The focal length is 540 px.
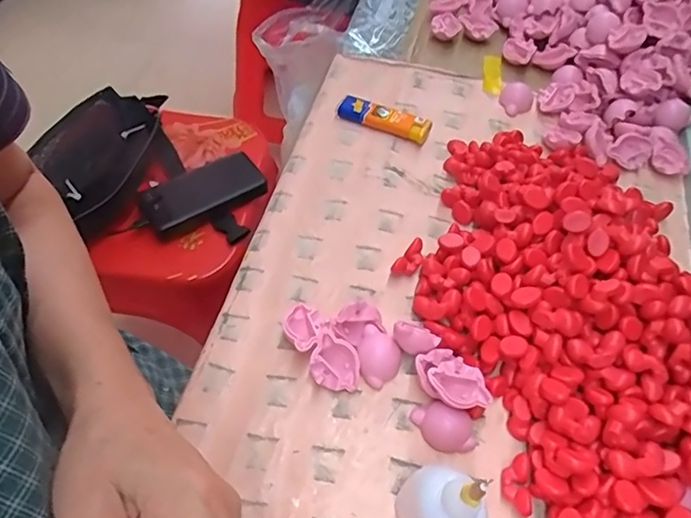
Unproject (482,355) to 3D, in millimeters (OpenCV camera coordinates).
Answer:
(83, 59, 327)

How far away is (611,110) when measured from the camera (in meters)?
0.470

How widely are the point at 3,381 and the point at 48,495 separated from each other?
0.055m

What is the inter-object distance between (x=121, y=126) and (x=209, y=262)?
233 mm

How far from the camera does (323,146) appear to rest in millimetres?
441

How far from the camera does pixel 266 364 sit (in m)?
0.331

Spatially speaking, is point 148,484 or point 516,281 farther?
point 516,281

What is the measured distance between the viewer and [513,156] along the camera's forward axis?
0.408 m

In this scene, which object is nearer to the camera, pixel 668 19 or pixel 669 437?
pixel 669 437

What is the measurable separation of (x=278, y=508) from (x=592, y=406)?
7.15 inches

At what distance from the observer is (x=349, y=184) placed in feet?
1.370

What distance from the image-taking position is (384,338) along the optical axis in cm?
33.2

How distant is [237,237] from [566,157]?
41.4cm

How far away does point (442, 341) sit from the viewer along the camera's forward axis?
0.326m

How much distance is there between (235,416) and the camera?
1.027ft

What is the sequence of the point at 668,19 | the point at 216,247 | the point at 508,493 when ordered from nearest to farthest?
1. the point at 508,493
2. the point at 668,19
3. the point at 216,247

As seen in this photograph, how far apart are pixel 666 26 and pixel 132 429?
543mm

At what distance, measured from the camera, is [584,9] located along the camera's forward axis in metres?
0.539

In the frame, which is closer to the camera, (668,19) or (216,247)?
(668,19)

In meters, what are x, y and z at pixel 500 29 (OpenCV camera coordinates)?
(0.157, -0.233, 0.548)

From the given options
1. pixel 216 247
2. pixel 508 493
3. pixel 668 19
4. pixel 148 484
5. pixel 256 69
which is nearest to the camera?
pixel 148 484

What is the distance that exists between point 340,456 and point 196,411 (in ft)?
0.288

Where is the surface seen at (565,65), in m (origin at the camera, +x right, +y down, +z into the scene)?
(0.209, -0.184, 0.511)
